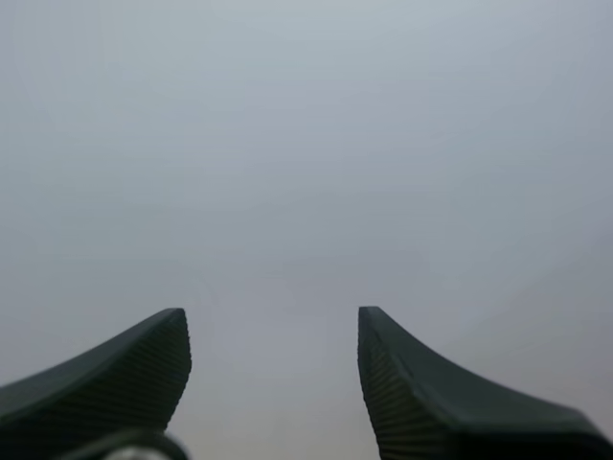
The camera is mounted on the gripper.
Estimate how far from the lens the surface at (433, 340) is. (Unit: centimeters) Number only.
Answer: 39.2
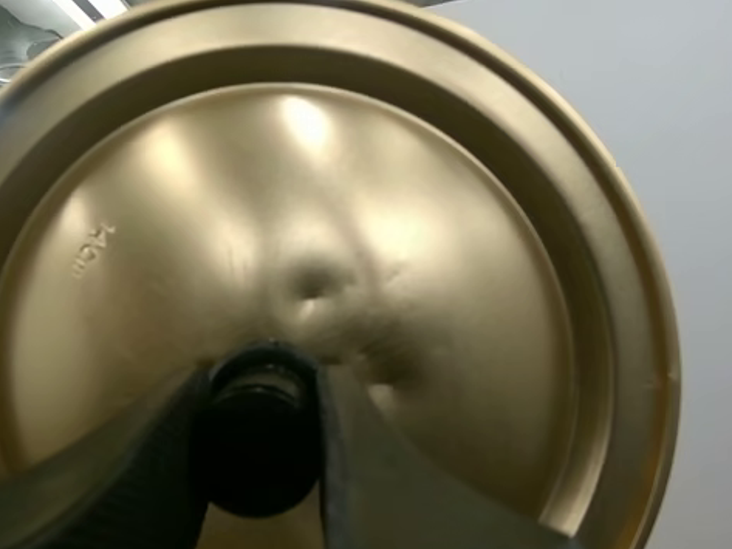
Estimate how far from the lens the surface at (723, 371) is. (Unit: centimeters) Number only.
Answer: 40.0
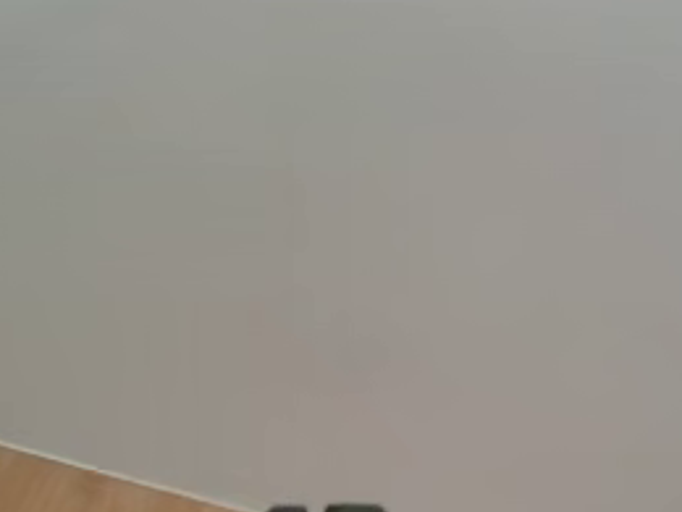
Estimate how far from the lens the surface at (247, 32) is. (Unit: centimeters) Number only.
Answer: 38.0
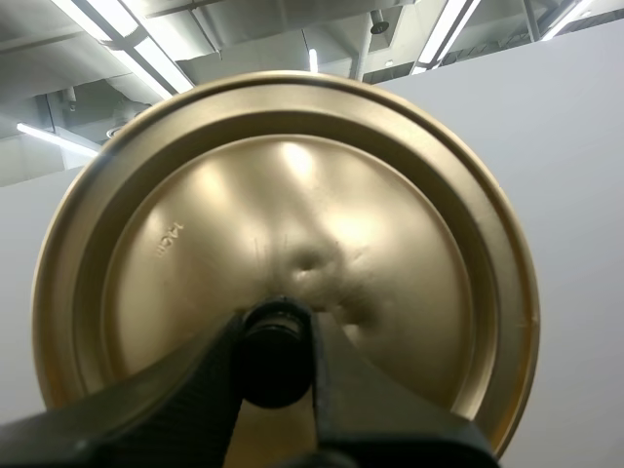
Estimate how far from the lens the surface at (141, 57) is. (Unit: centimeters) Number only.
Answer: 205.0
